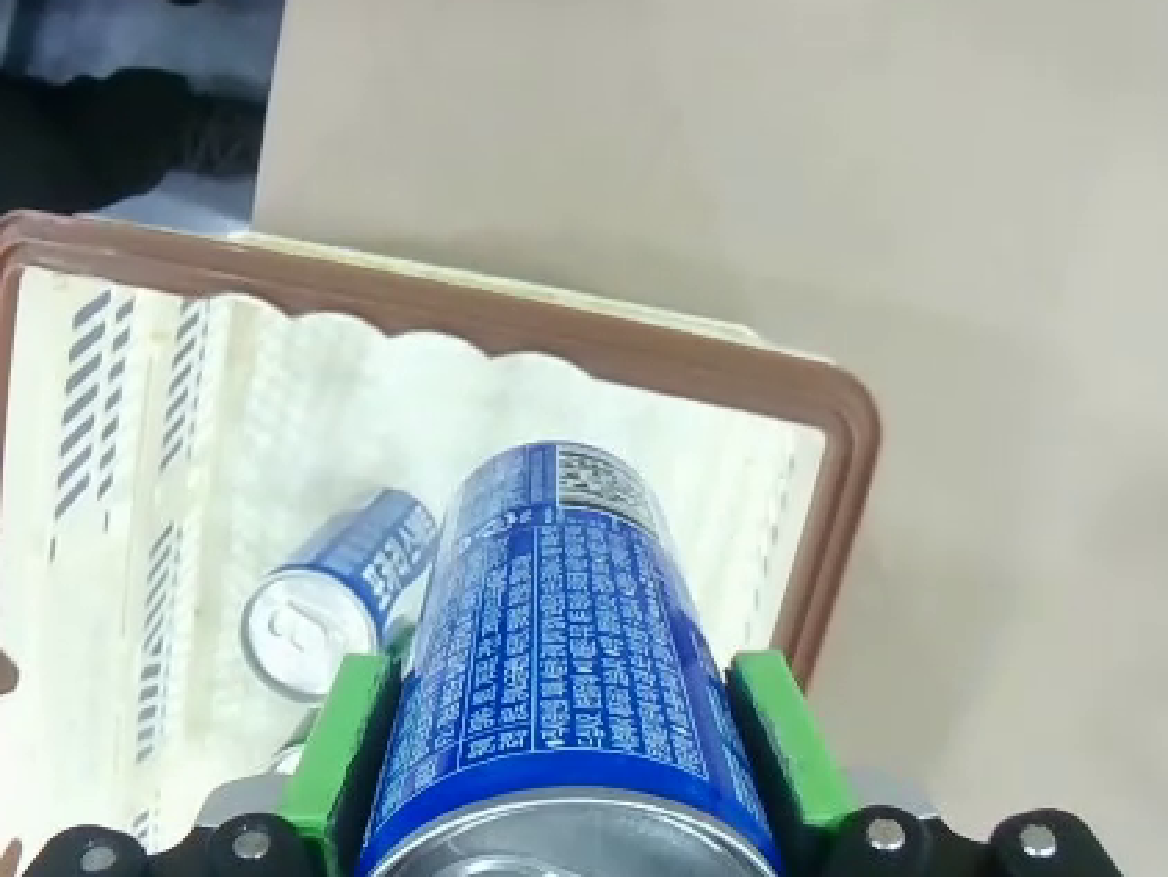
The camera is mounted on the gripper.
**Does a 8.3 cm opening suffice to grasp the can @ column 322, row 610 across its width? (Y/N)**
Y.

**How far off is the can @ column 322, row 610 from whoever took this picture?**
That's 340 mm.

